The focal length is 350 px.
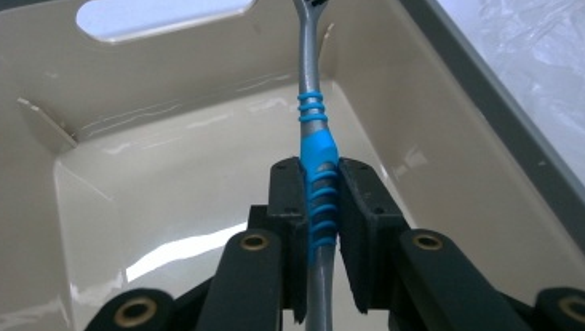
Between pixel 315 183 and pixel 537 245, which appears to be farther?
pixel 537 245

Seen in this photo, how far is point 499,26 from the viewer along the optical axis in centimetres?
25.6

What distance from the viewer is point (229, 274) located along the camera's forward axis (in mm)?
56

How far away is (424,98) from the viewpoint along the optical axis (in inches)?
6.06

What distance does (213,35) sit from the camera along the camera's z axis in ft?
0.59

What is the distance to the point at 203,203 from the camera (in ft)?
0.61

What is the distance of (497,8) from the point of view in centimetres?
26.1

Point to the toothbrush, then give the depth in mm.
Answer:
(315, 143), 93 mm

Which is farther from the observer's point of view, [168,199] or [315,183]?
[168,199]

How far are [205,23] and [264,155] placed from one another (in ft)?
0.25

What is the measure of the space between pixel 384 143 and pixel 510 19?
6.28 inches

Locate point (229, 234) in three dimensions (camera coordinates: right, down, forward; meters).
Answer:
(-0.033, 0.036, 0.179)

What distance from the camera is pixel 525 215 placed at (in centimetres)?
12.4

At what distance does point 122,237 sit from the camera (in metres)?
0.18

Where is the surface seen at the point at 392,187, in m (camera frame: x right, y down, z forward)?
(0.056, 0.013, 0.197)

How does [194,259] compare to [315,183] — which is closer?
[315,183]

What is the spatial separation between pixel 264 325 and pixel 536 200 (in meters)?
0.11

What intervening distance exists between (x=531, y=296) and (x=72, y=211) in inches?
8.36
